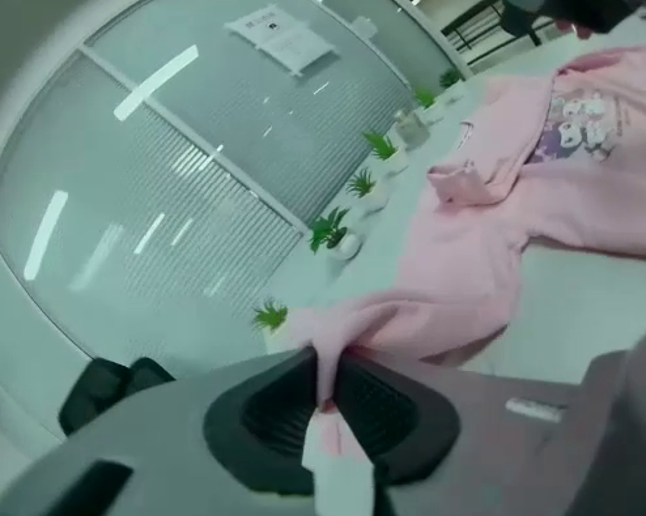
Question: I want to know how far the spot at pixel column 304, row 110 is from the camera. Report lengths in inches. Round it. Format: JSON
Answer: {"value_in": 30}

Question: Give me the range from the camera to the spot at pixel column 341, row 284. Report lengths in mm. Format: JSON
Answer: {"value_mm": 335}

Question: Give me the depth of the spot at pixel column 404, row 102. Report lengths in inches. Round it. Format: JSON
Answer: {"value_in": 37}

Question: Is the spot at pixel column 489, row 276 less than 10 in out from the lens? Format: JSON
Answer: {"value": true}

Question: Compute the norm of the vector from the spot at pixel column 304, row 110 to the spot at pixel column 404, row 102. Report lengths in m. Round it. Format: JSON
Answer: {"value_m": 0.65}

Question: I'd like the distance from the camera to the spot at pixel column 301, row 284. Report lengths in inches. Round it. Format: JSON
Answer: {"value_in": 19}

